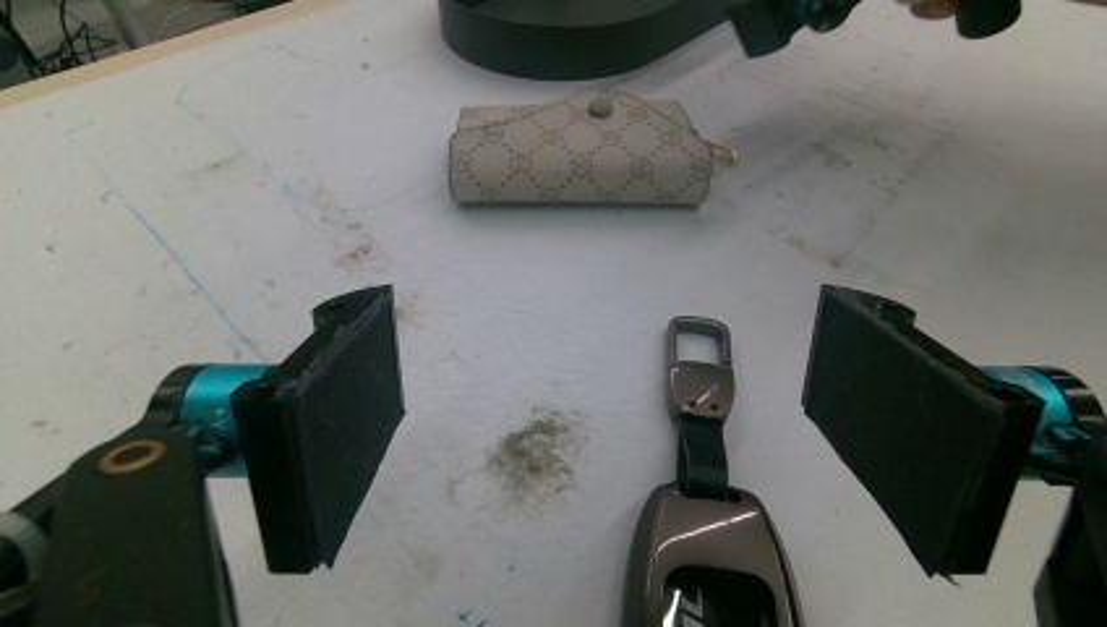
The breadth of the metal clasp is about 19 millimetres.
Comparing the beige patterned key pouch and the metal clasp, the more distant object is the beige patterned key pouch.
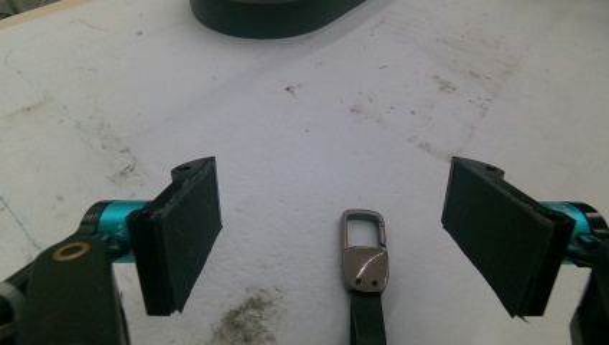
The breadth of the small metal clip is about 20 millimetres.
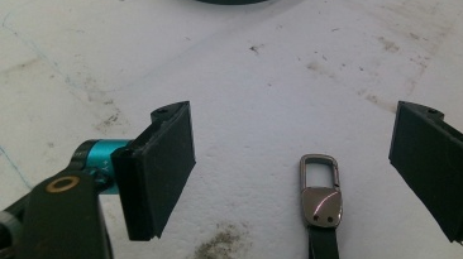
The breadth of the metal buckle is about 20 millimetres.
